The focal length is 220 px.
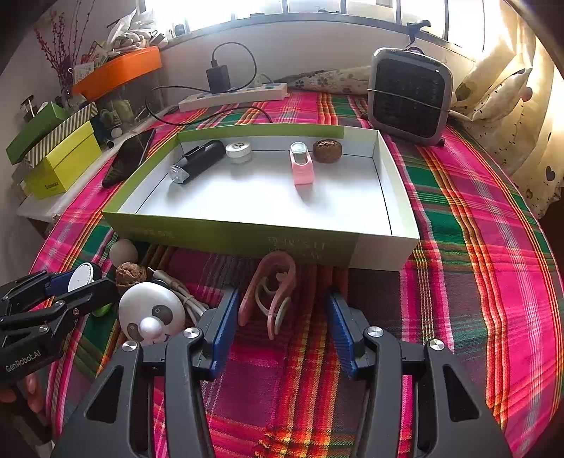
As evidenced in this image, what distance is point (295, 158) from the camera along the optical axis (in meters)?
0.190

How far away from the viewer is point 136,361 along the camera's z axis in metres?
0.055

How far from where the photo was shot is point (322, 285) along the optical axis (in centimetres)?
13.2

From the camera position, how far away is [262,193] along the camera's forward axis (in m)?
0.189

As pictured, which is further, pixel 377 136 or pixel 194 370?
pixel 377 136

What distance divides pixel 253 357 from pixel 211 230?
8.0 centimetres

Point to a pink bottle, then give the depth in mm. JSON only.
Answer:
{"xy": [301, 165], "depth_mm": 178}

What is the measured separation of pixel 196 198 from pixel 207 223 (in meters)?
0.083

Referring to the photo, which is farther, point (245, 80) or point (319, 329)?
point (245, 80)

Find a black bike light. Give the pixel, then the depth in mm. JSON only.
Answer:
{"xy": [197, 163], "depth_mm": 213}

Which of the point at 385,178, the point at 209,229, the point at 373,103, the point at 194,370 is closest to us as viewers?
the point at 194,370

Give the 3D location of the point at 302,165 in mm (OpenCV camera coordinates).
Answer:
(20, -61, 178)

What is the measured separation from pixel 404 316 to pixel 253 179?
0.173m

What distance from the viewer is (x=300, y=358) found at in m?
0.105

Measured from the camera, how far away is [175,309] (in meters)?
0.111

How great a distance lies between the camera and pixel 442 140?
239 millimetres

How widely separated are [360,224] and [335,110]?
278 mm

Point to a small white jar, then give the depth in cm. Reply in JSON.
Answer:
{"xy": [239, 150], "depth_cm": 20.9}

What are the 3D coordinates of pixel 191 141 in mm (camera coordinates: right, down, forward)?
(-111, -119, 238)

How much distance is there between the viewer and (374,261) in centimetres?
12.6
